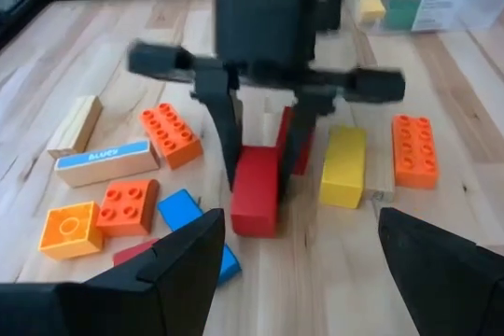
### If the image were spun a whole turn in its own plane, would the red block at x=257, y=172 lie to the left or right of the orange block at x=414, y=152?
A) right B) left
B)

### If the robot clears objects from right to left in the image, which does it pick first, the red block at x=257, y=172 or the orange block at x=414, y=152?
A) the red block B) the orange block
B)

